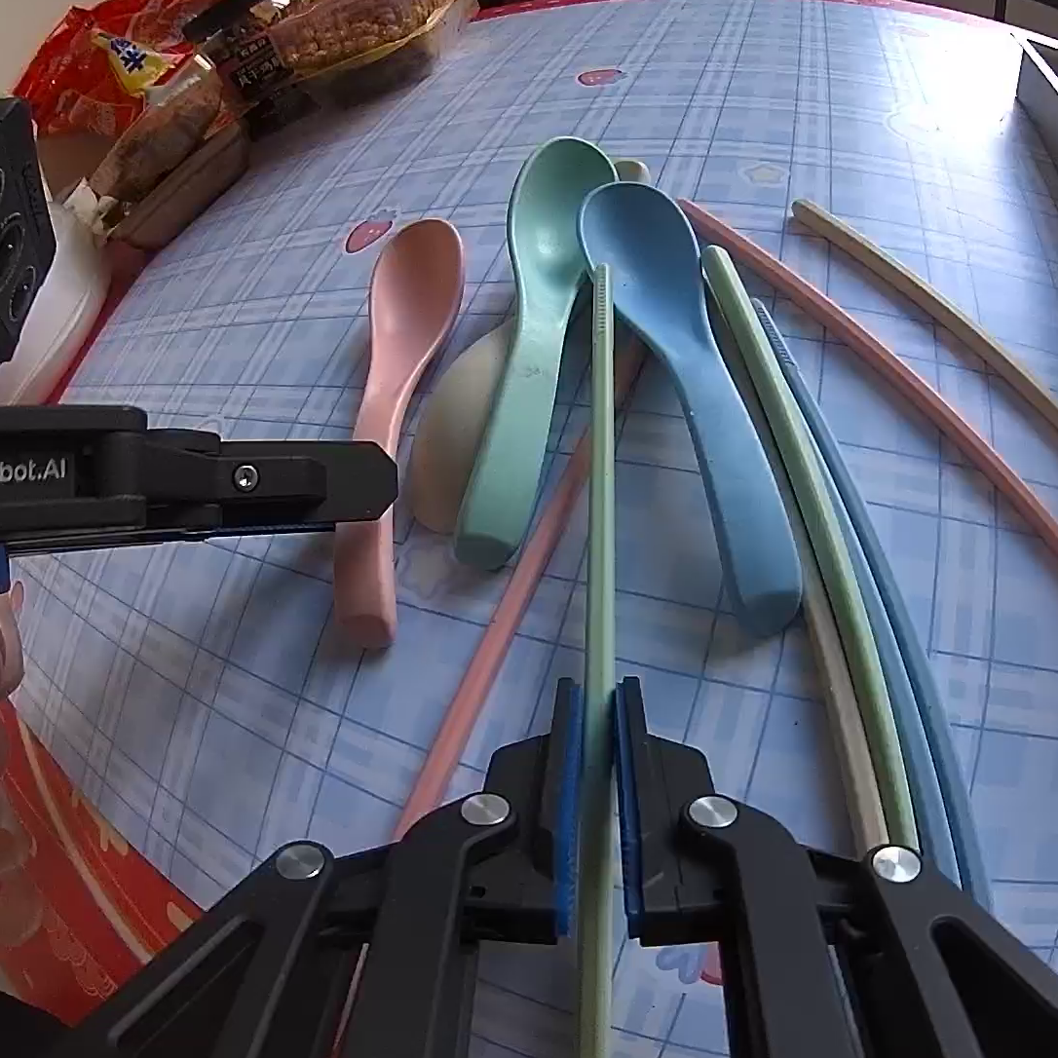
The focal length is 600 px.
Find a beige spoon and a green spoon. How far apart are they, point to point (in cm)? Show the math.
Beige spoon: at (453, 437), depth: about 15.1 cm
Green spoon: at (534, 321), depth: about 15.5 cm
Offset across the image: about 3.8 cm
Depth offset = 15.5 - 15.1 = 0.4 cm
Straight-line distance = sqrt(offset across the image^2 + depth offset^2) = sqrt(3.8^2 + 0.4^2) = 3.8 cm
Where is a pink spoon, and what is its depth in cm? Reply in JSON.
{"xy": [394, 390], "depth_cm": 16.9}
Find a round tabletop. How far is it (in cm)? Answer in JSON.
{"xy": [1037, 771], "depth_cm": 10.2}
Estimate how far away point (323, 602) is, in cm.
16.0
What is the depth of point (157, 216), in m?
0.290
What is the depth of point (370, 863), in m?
0.073
